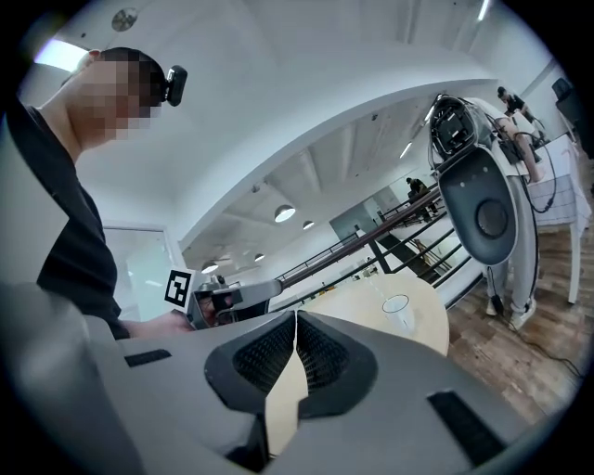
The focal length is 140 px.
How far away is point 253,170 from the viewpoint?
142.9 centimetres

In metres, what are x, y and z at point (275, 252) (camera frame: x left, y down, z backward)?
(1.119, 0.707, -7.000)

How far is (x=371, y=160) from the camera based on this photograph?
18.075ft

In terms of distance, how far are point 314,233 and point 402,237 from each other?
3.876 metres

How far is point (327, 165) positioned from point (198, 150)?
13.909ft

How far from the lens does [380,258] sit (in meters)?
1.126

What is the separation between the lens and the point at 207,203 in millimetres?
1600

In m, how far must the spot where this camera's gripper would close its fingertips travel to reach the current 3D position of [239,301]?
0.119

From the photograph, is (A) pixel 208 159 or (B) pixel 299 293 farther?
(B) pixel 299 293

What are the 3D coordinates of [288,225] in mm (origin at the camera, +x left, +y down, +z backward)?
(447, -633, -6795)

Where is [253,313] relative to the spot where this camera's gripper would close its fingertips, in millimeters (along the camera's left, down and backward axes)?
(67, 73, -109)

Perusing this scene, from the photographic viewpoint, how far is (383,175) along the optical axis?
19.059ft

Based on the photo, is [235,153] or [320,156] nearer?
[235,153]

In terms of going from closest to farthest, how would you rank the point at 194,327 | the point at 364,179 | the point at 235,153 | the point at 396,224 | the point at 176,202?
the point at 194,327 → the point at 396,224 → the point at 235,153 → the point at 176,202 → the point at 364,179

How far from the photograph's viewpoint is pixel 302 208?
663.0cm

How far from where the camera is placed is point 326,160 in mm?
4421

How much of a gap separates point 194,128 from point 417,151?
8886mm

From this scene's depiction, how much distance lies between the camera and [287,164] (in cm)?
381.1

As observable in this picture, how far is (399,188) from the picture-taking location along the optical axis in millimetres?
5638

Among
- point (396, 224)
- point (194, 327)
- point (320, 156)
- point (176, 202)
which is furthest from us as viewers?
point (320, 156)

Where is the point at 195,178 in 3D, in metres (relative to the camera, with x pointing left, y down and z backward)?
(1.469, -0.871, -1.670)

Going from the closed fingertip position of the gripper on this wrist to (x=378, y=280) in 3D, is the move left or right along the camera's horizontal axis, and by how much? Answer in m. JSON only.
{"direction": "right", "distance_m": 0.491}

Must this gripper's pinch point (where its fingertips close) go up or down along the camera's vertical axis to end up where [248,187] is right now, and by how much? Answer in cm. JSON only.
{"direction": "up", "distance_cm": 68.6}

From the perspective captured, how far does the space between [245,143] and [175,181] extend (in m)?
1.388

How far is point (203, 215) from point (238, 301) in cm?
185.7

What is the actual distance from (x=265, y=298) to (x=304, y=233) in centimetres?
650.4

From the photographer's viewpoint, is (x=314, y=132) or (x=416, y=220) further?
(x=416, y=220)
